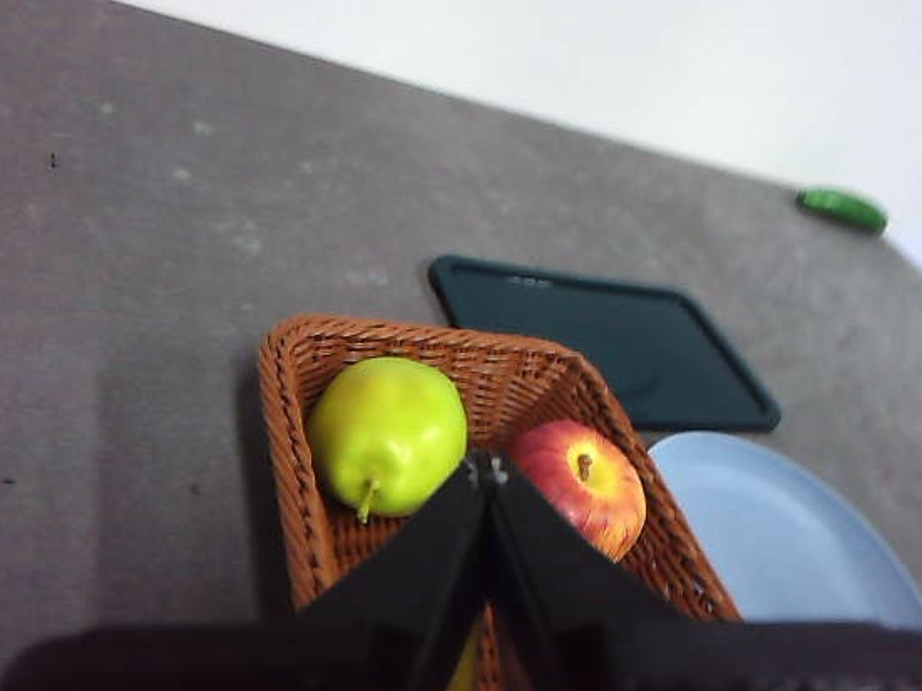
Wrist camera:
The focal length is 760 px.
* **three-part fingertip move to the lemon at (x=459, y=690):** left 0.003m, down 0.008m and back 0.038m
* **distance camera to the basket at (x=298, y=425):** 0.314m
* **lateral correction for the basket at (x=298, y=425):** left
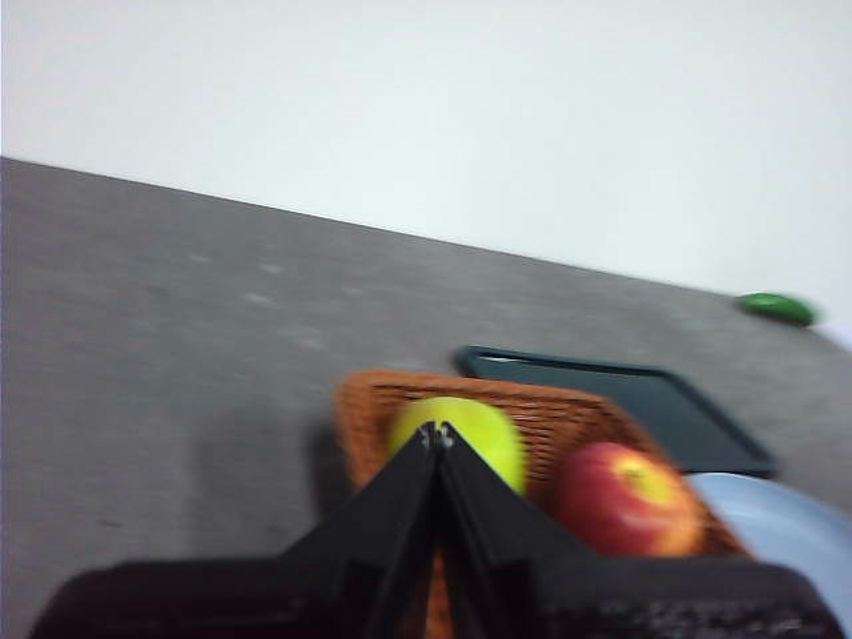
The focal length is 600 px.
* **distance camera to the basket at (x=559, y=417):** 0.392m
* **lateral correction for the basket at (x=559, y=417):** right
